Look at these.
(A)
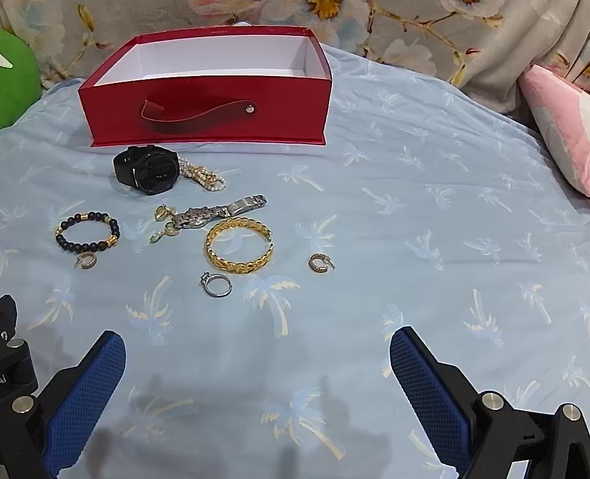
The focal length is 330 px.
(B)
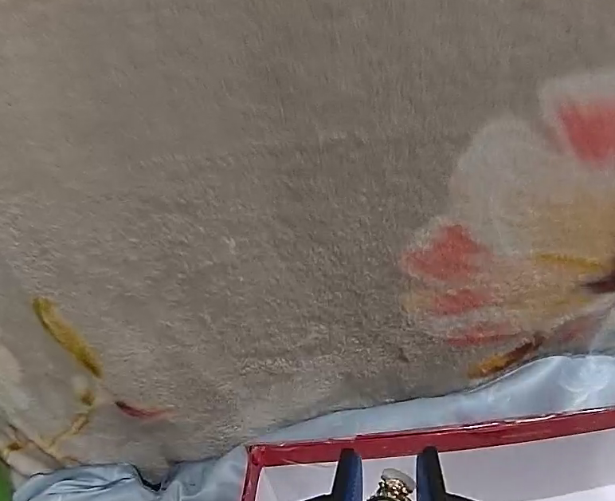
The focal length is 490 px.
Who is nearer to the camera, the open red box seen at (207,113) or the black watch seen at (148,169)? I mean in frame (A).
the black watch

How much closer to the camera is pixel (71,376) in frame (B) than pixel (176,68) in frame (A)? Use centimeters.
22 cm

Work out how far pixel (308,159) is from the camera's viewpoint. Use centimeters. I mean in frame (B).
about 23 cm

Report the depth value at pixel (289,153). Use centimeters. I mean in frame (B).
about 23 cm

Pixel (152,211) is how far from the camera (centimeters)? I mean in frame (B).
about 24 cm

